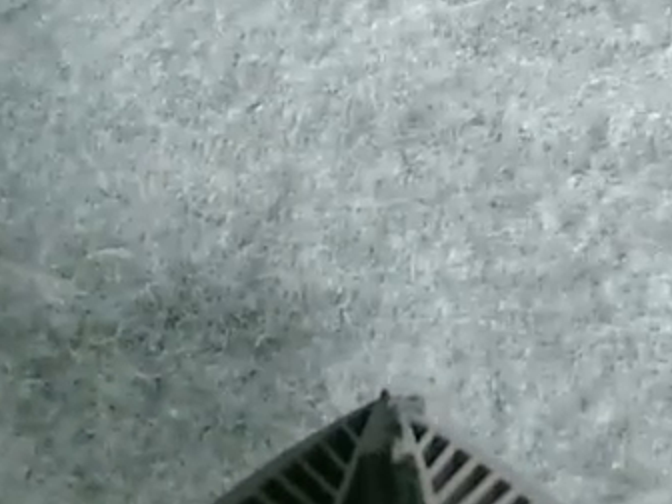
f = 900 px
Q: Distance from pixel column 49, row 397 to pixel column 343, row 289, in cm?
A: Roughly 5.9 centimetres
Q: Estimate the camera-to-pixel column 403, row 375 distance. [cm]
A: Roughly 16.5 centimetres
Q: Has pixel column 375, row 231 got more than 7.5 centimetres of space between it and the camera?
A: Yes
